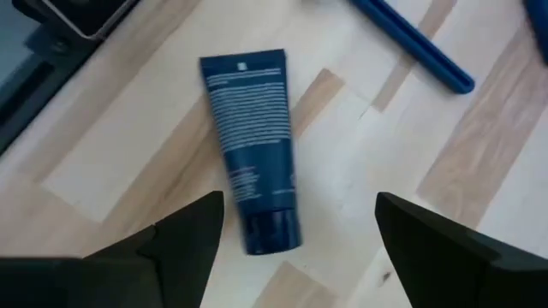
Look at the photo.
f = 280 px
1. I need to center on the dark-blue tube at [244, 77]. Shift left or right? Tell me briefly.
Should be left.
2. how far till the fingertips are even with the dark-blue tube at [244, 77]
Report lengths in cm. Tell me briefly.
Around 4.4 centimetres to go.
3. What is the up/down distance the TCP must travel in the tool frame to align with the dark-blue tube at [244, 77]? Report lengths in cm. Tell me briefly.
Offset is 4.4 centimetres up.
